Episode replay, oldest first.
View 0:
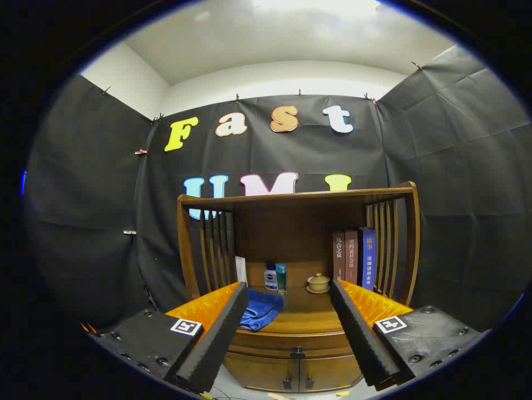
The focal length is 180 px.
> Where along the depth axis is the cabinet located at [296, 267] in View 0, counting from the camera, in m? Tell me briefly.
Its depth is about 0.655 metres.
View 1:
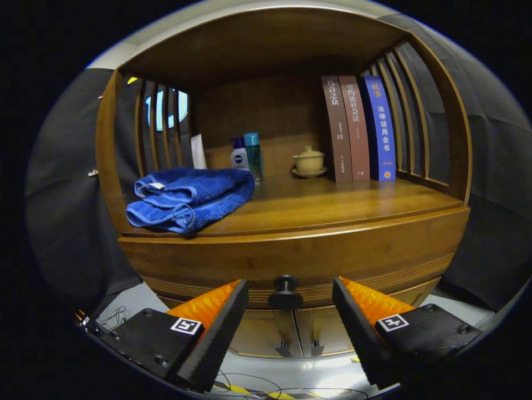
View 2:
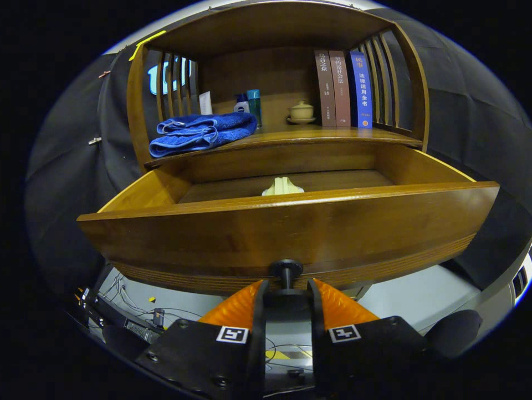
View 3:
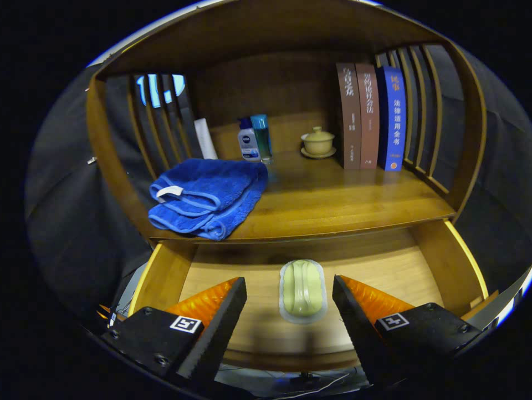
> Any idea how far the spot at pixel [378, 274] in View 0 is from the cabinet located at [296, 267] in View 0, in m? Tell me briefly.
About 0.317 metres apart.
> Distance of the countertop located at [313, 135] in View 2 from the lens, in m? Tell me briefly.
Maybe 0.273 metres.
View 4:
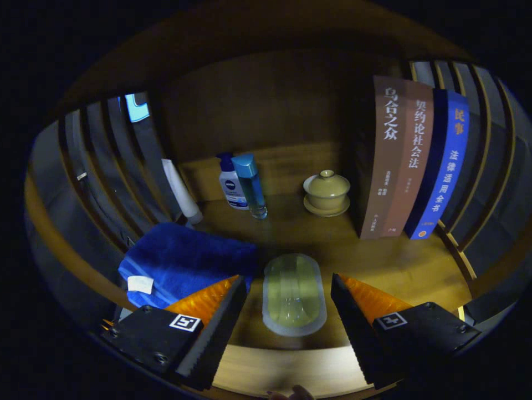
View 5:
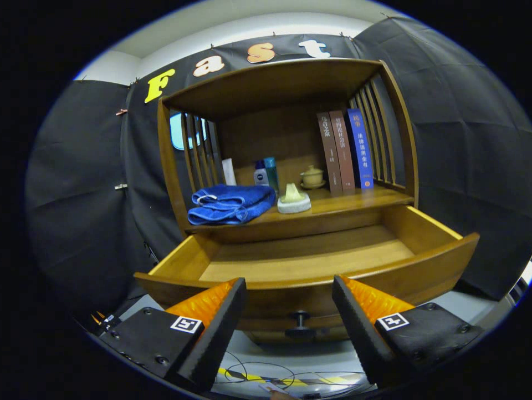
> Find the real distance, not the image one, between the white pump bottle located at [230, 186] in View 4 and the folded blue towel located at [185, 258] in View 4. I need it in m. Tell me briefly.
Close to 0.181 metres.
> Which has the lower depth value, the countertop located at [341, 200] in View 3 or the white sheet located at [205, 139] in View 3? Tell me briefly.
It's the countertop.
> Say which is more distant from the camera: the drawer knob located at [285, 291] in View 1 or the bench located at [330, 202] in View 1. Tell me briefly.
The farther one is the bench.
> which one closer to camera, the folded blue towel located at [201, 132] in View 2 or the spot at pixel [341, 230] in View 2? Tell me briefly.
The spot at pixel [341, 230] in View 2 is the nearer one.
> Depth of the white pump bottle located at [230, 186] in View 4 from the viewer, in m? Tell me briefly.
It's about 0.344 metres away.
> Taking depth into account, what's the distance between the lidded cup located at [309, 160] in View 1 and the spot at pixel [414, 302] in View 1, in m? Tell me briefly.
Somewhere around 0.412 metres.
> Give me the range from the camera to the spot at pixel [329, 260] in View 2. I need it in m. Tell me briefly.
The camera is 0.127 metres from the spot at pixel [329, 260] in View 2.
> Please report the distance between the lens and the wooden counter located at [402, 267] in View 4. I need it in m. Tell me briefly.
Around 0.184 metres.
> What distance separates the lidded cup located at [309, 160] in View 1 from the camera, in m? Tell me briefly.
0.392 metres.
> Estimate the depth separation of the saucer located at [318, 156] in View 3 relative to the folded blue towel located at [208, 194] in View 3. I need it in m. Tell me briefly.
0.152 metres.
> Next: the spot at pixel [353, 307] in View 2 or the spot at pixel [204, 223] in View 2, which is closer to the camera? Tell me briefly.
The spot at pixel [353, 307] in View 2 is closest.
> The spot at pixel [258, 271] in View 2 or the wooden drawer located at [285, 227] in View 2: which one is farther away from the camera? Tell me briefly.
The spot at pixel [258, 271] in View 2 sits farther back.
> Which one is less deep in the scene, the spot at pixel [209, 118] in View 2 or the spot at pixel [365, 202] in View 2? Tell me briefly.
the spot at pixel [365, 202] in View 2
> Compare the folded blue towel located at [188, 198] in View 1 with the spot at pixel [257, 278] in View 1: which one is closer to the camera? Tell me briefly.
That would be the spot at pixel [257, 278] in View 1.
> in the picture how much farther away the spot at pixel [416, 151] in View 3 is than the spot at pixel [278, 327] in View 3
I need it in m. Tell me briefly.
by 0.053 metres
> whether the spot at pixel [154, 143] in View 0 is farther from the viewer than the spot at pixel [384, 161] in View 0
Yep.
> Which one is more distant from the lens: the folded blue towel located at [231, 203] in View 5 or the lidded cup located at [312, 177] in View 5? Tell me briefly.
The lidded cup, I'd say.
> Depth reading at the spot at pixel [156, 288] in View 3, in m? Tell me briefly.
It's 0.229 metres away.
